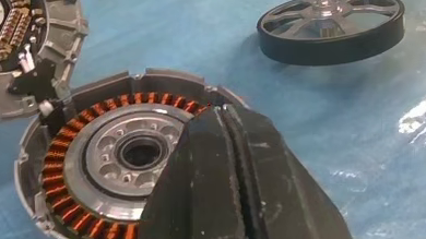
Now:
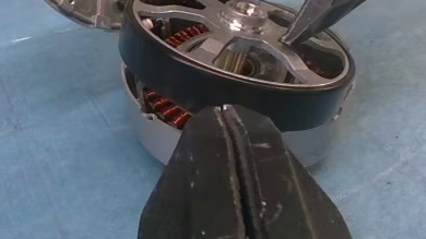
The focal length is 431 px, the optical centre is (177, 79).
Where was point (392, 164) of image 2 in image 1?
hidden
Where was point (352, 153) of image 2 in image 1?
hidden
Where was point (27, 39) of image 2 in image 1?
out of view
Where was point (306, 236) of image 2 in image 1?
on the gripper
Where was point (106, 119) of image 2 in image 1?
[10, 222]
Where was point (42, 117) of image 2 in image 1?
out of view
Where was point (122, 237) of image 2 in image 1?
out of view
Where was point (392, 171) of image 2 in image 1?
out of view
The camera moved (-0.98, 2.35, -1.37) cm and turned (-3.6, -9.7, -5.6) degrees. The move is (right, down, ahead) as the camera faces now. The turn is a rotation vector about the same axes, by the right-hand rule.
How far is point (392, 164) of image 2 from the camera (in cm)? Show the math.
In image 1: hidden, so can't triangulate
Estimated depth ~ 17.7 cm
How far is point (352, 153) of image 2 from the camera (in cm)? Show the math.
In image 1: hidden, so can't triangulate
Estimated depth ~ 18.3 cm
